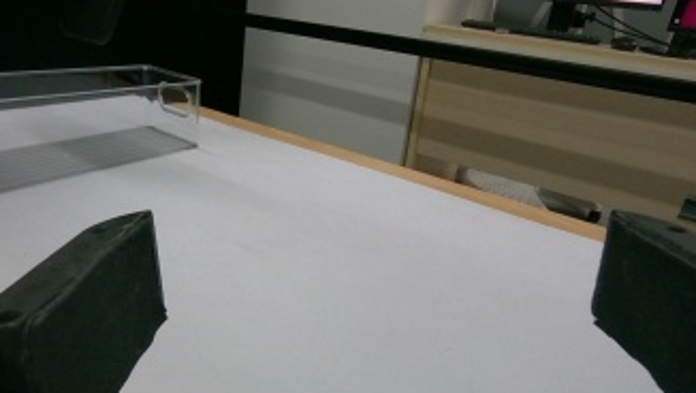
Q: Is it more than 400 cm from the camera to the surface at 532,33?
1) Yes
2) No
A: 2
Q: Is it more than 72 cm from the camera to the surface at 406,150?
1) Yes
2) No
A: 1
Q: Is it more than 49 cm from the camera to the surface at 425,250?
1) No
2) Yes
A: 1
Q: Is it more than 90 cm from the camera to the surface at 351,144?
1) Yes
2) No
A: 1
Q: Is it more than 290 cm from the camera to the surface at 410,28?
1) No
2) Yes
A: 1
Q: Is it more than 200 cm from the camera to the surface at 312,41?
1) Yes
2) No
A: 2
